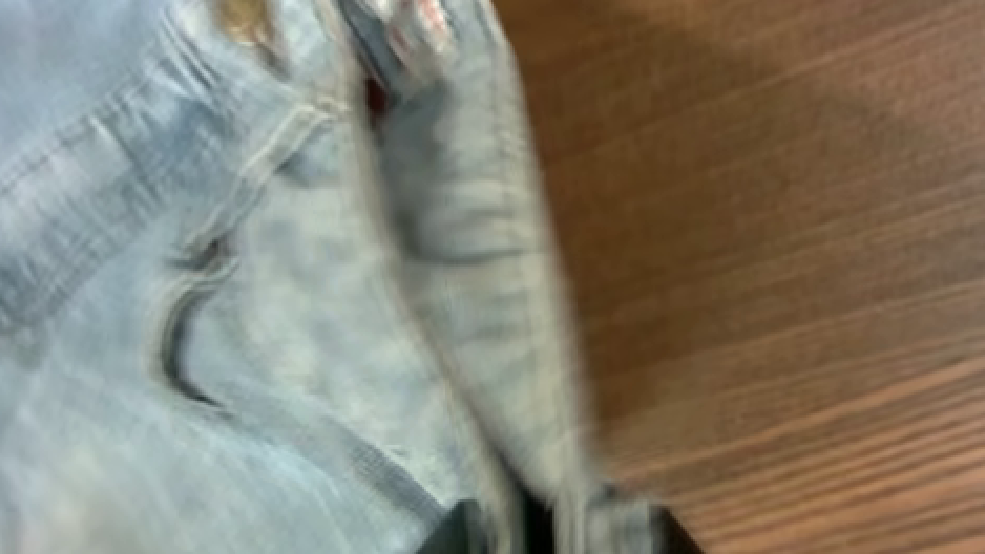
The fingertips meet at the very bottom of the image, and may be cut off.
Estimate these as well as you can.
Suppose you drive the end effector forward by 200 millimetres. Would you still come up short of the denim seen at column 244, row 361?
nope

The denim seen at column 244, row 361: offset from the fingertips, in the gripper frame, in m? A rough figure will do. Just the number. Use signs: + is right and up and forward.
[-0.11, -0.04, 0.12]

